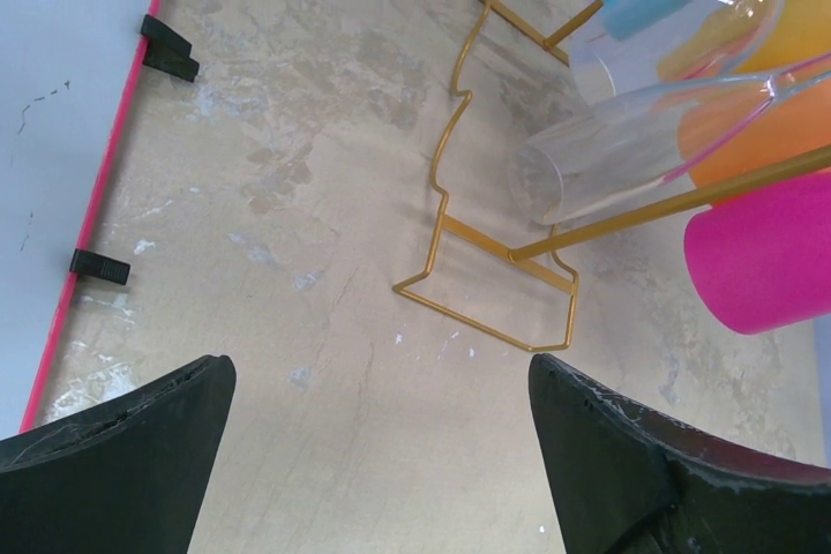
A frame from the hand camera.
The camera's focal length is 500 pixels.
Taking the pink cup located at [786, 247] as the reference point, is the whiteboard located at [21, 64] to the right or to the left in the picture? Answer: Left.
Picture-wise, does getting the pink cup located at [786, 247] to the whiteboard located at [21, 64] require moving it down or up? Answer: Up.
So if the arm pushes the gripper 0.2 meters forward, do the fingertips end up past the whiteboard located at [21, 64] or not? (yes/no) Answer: Yes.
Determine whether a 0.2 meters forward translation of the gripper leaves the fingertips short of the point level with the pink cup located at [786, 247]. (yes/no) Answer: No.
